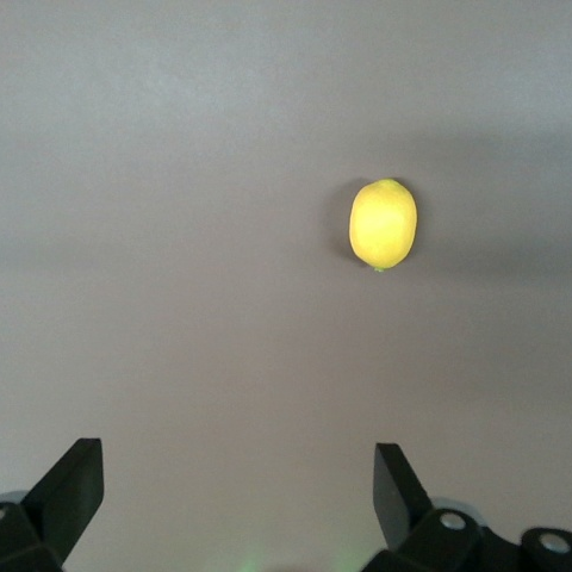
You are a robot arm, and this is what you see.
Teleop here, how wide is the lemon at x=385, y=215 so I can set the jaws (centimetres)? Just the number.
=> 6.2
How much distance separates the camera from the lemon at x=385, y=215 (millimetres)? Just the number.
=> 420
